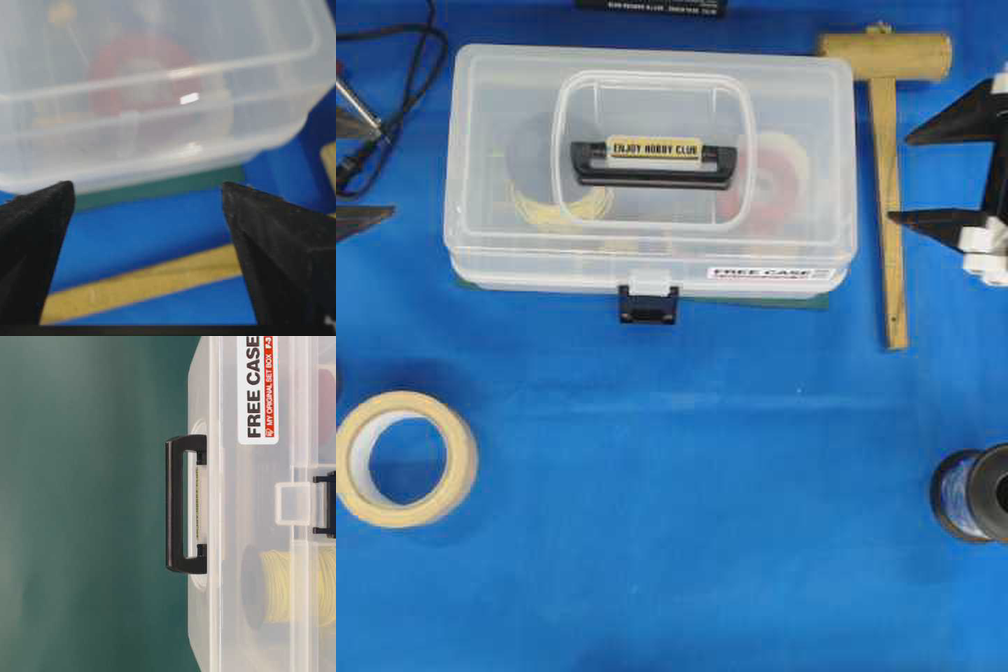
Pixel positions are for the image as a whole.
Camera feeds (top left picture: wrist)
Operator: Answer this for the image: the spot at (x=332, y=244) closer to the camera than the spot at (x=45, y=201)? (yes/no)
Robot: Yes
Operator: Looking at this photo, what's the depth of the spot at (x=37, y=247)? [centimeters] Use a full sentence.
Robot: The image puts the spot at (x=37, y=247) at a depth of 12.8 cm.
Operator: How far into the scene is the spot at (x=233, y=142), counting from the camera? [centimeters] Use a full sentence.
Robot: Along the camera's viewing axis, the spot at (x=233, y=142) is 28.6 cm out.
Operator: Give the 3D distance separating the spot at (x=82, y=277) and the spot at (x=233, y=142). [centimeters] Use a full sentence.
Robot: The distance separating the spot at (x=82, y=277) and the spot at (x=233, y=142) is roughly 14.1 cm.
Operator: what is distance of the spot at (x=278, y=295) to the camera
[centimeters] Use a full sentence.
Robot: From the look of it, the spot at (x=278, y=295) is 12.0 cm from the camera.
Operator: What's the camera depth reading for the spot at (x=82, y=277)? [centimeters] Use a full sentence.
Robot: From the viewpoint of this photo, the spot at (x=82, y=277) is 31.8 cm away.
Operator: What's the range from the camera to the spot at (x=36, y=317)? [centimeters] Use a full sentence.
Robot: The image puts the spot at (x=36, y=317) at a depth of 12.6 cm.
